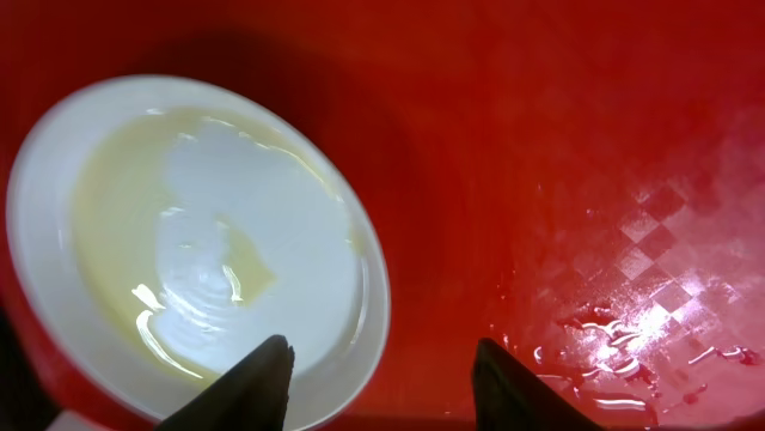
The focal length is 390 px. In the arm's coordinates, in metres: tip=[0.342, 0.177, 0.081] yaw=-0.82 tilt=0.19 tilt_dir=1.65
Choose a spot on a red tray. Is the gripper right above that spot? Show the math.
Red tray: at (538, 129)
Going straight down, the gripper lands at: (408, 231)
Error right in the picture: about 0.051 m
Error up in the picture: about 0.046 m
Picture right, in the arm's axes = (cos(yaw), sin(yaw)) = (cos(-0.82), sin(-0.82)) = (0.682, -0.731)
Picture up, in the arm's axes = (-sin(yaw), cos(yaw)) = (0.731, 0.682)
Move = error right * picture right + error up * picture up = 0.051 * (0.682, -0.731) + 0.046 * (0.731, 0.682) = (0.068, -0.006) m
Goal = tip + move = (0.342, 0.177) + (0.068, -0.006) = (0.410, 0.171) m
Length of the move = sqrt(0.068^2 + (-0.006)^2) = 0.068 m
Lined up (within 0.02 m)? 0.068 >= 0.02, so no
